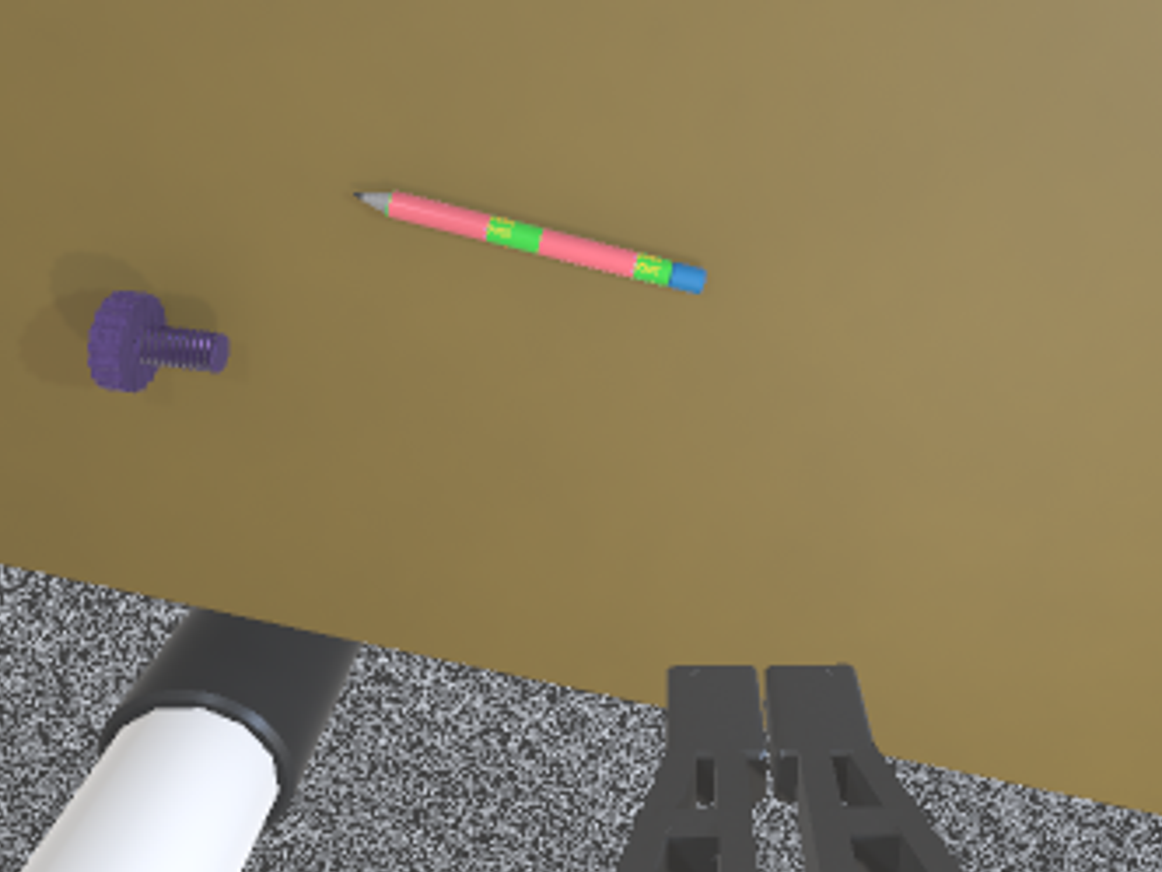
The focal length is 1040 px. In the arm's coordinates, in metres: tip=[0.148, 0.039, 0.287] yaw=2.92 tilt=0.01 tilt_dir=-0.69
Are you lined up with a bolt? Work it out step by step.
Bolt: pixel (145, 341)
Where the gripper would land: (703, 182)
Gap right in the picture ≈ -0.210 m
Gap up in the picture ≈ -0.054 m
Picture right, in the arm's axes = (cos(yaw), sin(yaw)) = (cos(2.92), sin(2.92)) = (-0.976, 0.220)
Picture up, in the arm's axes = (-sin(yaw), cos(yaw)) = (-0.220, -0.976)
Move = gap right × picture right + gap up × picture up = -0.210 × (-0.976, 0.220) + (-0.054) × (-0.220, -0.976) = (0.217, 0.007) m
Target = tip + move = (0.148, 0.039) + (0.217, 0.007) = (0.365, 0.046) m
Length of the move = √(0.217² + 0.007²) = 0.217 m
Lined up (within 0.02 m)? 0.217 ≥ 0.02, so no
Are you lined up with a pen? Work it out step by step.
Pen: pixel (537, 239)
Where the gripper would land: (703, 182)
Gap right in the picture ≈ -0.063 m
Gap up in the picture ≈ -0.019 m
Picture right, in the arm's axes = (cos(yaw), sin(yaw)) = (cos(2.92), sin(2.92)) = (-0.976, 0.220)
Picture up, in the arm's axes = (-sin(yaw), cos(yaw)) = (-0.220, -0.976)
Move = gap right × picture right + gap up × picture up = -0.063 × (-0.976, 0.220) + (-0.019) × (-0.220, -0.976) = (0.066, 0.005) m
Target = tip + move = (0.148, 0.039) + (0.066, 0.005) = (0.214, 0.044) m
Length of the move = √(0.066² + 0.005²) = 0.066 m
Lined up (within 0.02 m)? 0.066 ≥ 0.02, so no
